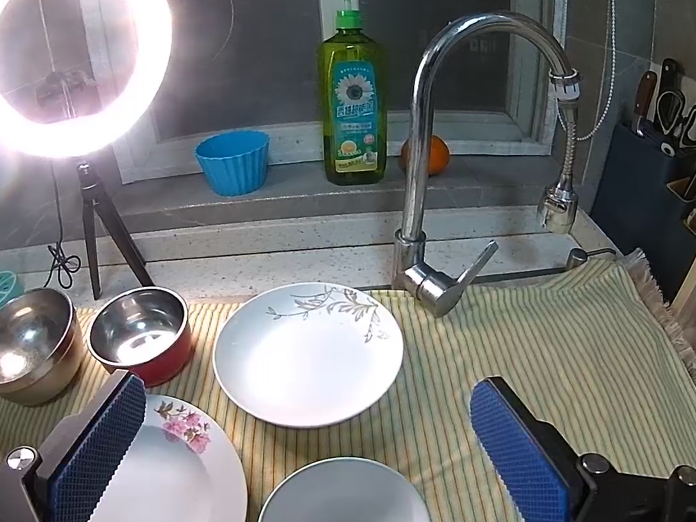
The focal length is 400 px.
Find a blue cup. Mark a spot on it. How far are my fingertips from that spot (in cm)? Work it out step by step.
Where the fingertips would meet: pixel (310, 377), depth ≈ 12.9 cm
Blue cup: pixel (233, 162), depth ≈ 51.5 cm
Ahead = object depth − fingertip depth = 51.5 − 12.9 = 38.6 cm
Right of the fingertips ≈ -10.0 cm
Down from the fingertips ≈ -17.9 cm
Distance = √(ahead² + right² + down²) = √(38.6² + (-10.0)² + (-17.9)²) = 43.7 cm
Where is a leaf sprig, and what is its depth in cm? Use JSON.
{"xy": [368, 310], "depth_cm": 40.7}
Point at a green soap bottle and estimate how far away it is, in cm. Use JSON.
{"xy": [353, 103], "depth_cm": 47.4}
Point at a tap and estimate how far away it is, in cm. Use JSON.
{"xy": [418, 147], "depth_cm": 34.9}
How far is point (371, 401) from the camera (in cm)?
30.5
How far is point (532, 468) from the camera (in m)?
0.070
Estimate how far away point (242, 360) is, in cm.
38.2
